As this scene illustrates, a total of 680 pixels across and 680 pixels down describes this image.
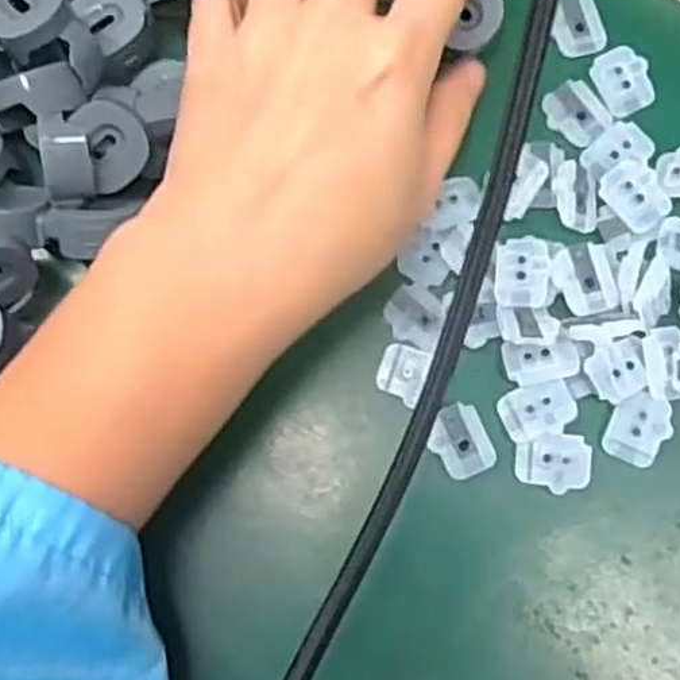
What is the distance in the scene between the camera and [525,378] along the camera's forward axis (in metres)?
0.265

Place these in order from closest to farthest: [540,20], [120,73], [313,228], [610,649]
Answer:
[540,20]
[313,228]
[610,649]
[120,73]

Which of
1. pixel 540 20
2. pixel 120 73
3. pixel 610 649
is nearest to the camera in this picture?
pixel 540 20

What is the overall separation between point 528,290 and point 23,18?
6.69 inches

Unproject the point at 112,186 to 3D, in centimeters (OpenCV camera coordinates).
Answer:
(-6.9, -4.7, 26.7)

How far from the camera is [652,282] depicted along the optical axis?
26.2 cm

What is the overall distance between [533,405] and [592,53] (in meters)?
0.120

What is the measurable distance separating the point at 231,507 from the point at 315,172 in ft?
0.355

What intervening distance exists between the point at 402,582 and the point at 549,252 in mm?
109

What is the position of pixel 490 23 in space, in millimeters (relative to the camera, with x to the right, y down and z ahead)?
(48, -102, 279)

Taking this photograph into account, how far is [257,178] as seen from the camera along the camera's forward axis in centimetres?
22.7

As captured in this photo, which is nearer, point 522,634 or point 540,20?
point 540,20

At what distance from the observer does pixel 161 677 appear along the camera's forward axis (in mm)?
234

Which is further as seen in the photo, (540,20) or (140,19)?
(140,19)

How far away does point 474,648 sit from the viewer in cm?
26.3

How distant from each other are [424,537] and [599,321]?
0.274 feet

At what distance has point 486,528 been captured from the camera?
268mm

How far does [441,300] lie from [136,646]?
0.426 ft

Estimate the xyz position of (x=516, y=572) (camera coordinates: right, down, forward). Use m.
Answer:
(0.052, 0.069, 0.266)

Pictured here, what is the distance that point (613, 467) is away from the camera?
26.4 cm

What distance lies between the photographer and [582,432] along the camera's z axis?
0.265 m

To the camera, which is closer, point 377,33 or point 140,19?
point 377,33

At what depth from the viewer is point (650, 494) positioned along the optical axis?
26.2 cm
